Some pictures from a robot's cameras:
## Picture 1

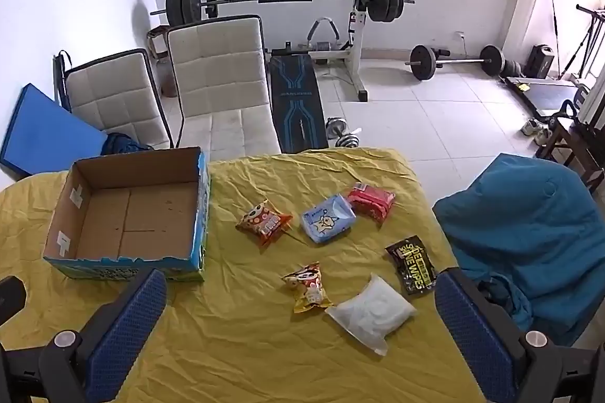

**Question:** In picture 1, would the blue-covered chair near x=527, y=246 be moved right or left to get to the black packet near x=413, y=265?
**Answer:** left

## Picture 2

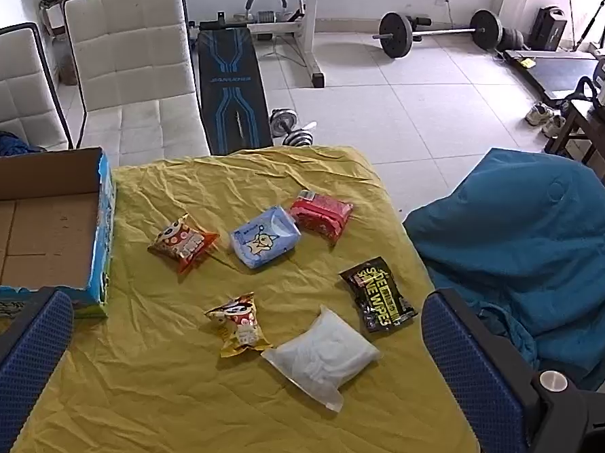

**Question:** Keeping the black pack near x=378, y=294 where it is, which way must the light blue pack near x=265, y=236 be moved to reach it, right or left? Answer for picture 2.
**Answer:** right

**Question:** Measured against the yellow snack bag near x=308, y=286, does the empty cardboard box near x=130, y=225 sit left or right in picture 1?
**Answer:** left

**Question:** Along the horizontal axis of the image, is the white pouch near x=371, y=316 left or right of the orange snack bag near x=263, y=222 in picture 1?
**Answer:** right

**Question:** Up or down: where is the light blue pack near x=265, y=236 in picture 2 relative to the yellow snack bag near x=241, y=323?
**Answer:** up

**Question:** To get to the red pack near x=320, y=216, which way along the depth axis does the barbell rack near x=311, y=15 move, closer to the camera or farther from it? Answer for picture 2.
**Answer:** closer

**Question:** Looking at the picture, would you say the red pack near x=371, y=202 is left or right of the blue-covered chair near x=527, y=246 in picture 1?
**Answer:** left

